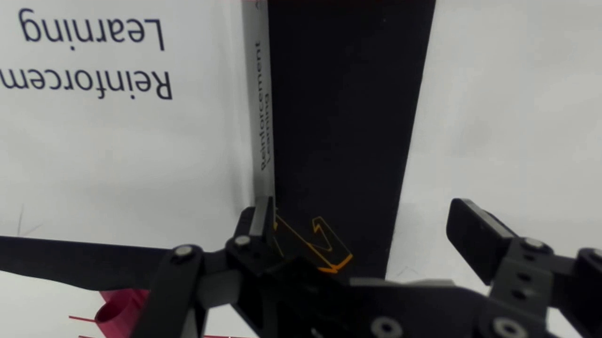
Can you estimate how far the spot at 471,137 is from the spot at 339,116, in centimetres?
6.9

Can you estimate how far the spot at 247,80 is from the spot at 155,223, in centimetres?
8.7

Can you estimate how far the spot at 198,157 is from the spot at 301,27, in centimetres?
7.8

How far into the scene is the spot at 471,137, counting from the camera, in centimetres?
16.6

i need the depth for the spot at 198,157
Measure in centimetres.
14.3

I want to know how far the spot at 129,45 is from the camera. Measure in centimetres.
12.7

